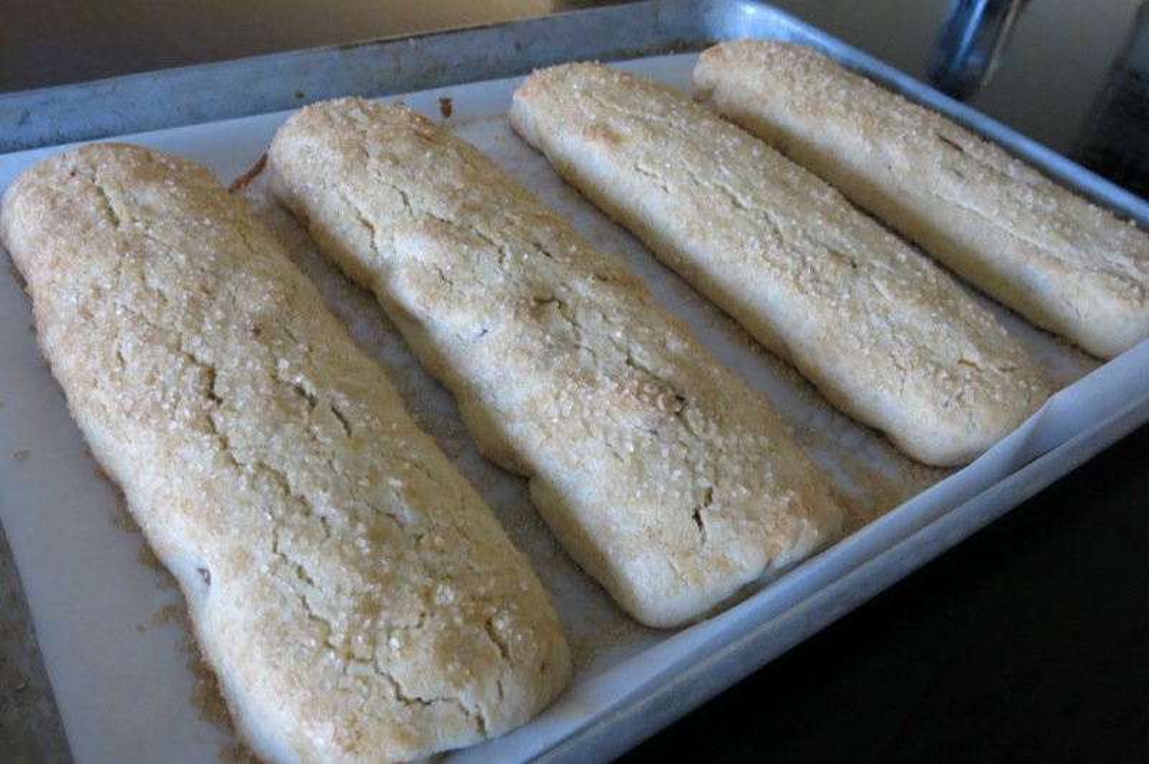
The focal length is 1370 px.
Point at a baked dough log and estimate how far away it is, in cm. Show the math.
Position in the image: (556, 362)
Edges: (298, 112), (767, 569)
Span in the image = √((767 − 298)² + (569 − 112)²) = 655 px
Physical span ≈ 22.0 cm
Distance = focal length × physical span / span in the image = 1370 × 22.0 / 655 = 46.0 cm
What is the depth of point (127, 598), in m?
0.414
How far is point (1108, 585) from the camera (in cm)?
44.3
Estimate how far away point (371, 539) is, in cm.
39.5
